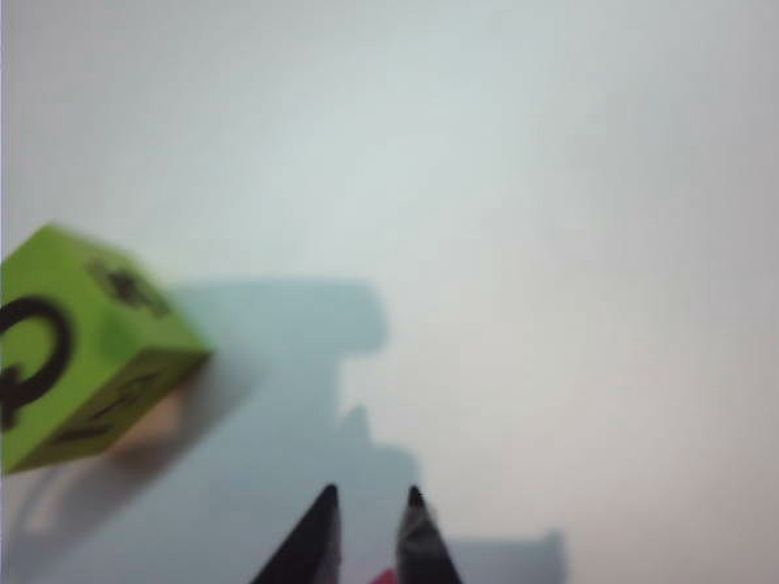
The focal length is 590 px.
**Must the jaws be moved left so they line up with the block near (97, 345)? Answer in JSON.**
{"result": true}

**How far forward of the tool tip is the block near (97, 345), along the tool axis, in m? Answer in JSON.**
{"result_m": 0.074}

